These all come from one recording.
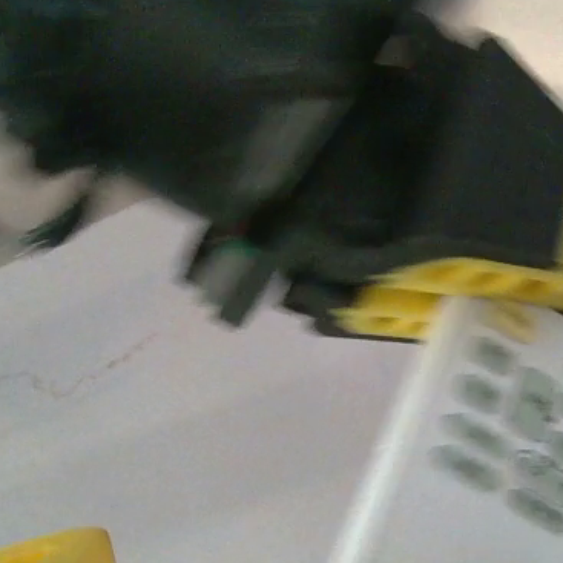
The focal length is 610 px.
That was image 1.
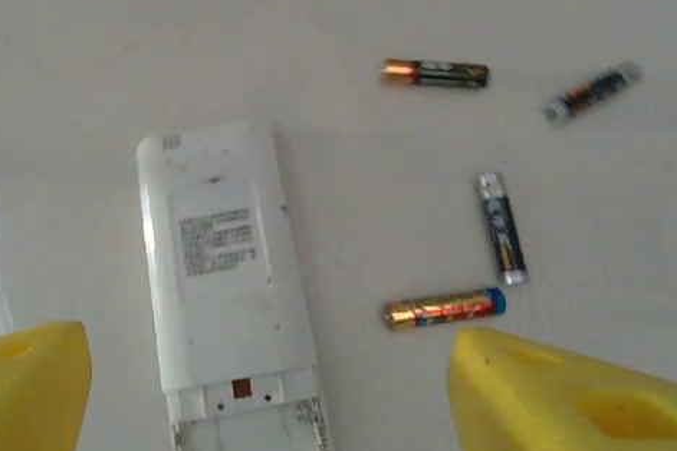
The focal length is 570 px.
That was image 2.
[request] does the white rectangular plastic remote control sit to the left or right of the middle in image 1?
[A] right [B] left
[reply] [A]
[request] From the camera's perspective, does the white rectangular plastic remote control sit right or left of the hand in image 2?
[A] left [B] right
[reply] [A]
